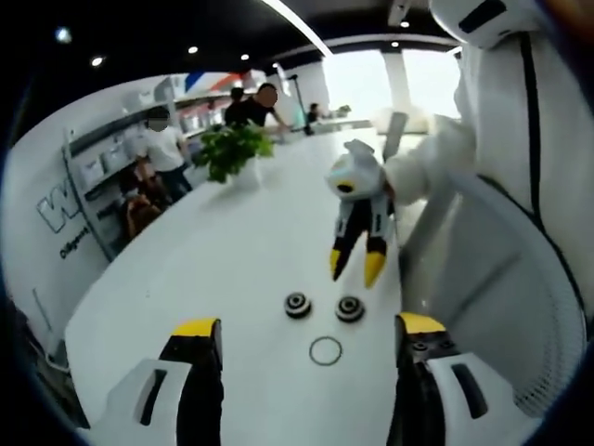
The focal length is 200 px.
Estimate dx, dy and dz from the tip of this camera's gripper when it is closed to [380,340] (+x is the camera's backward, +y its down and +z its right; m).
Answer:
(-0.106, 0.093, 0.100)

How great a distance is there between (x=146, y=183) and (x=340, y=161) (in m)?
2.003

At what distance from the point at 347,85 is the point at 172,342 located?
533.4cm

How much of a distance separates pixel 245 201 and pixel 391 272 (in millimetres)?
598

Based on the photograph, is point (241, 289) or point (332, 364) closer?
point (332, 364)

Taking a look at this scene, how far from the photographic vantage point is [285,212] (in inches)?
22.81

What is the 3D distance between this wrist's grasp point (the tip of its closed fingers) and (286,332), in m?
0.183

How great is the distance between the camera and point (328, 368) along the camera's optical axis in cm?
20.7

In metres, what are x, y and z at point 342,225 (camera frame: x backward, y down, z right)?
(-0.309, -0.005, 0.061)

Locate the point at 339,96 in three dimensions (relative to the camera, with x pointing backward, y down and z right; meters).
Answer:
(-4.075, -3.292, 0.891)

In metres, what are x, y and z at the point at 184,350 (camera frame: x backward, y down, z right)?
(-0.065, 0.056, -0.054)

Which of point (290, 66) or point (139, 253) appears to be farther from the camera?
point (290, 66)

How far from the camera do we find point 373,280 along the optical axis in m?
0.245

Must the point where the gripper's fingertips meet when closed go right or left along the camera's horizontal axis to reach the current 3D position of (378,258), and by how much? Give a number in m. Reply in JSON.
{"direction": "right", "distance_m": 0.096}

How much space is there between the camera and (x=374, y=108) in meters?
3.973

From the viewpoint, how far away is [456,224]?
21.9 cm

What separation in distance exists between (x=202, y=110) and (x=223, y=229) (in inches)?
122.61

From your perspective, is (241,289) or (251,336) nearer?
(251,336)

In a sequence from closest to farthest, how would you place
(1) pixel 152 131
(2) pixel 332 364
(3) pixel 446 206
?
(2) pixel 332 364 < (3) pixel 446 206 < (1) pixel 152 131

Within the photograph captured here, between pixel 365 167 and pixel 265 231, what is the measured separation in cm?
33.9

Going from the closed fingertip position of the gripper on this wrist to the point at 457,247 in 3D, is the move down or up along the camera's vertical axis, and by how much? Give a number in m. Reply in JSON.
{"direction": "up", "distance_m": 0.031}

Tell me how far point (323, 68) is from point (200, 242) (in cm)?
525.5

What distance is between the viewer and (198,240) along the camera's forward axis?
57.4 cm

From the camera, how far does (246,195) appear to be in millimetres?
790

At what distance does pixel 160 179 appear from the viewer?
1.606 m

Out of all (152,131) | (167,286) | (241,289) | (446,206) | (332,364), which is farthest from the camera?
(152,131)

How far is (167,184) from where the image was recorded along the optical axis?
5.383 ft
